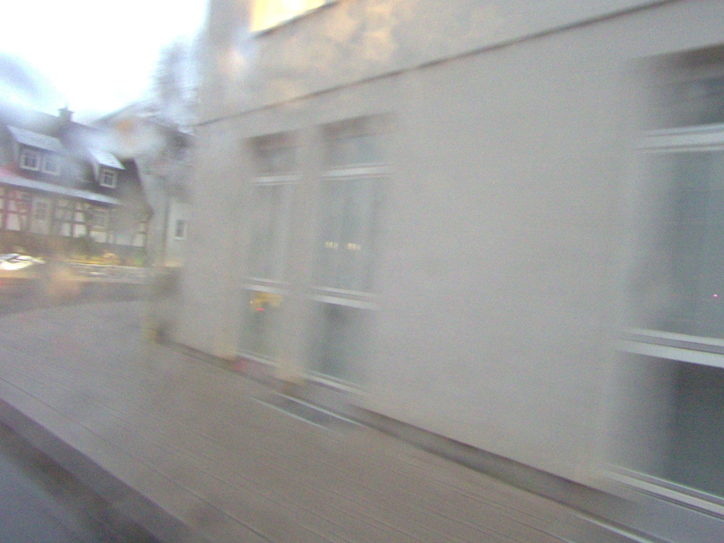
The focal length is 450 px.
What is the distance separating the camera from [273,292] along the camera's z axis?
17.5ft

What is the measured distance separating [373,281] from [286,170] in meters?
2.05

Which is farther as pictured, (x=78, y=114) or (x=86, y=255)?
(x=86, y=255)

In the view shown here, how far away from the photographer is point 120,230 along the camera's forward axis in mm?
29365

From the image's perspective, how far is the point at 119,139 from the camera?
643 centimetres

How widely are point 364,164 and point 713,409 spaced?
3.49 m

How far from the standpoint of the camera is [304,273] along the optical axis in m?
4.85

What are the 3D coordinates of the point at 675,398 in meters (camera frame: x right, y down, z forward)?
(2.11, 0.83, 2.93)

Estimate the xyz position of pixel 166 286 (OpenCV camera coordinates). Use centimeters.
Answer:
(-328, 24, 759)

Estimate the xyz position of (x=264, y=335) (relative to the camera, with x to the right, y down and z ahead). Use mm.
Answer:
(-1276, 796, 5819)

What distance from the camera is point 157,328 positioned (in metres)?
7.06

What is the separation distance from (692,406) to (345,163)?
3706 mm

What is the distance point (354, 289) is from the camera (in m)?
4.59

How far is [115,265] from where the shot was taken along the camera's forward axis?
26.9 m

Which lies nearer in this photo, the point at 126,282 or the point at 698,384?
the point at 698,384

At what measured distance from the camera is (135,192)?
31.0 meters

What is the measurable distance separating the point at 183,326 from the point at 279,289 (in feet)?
6.65

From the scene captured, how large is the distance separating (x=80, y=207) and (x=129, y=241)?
11.2 feet

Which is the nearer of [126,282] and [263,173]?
[263,173]

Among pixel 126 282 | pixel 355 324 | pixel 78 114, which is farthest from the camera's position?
pixel 126 282

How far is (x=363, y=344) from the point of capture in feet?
13.4

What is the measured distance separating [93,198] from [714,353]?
31.6 metres

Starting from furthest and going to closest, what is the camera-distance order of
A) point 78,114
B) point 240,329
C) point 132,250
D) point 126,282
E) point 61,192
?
point 132,250, point 61,192, point 126,282, point 78,114, point 240,329
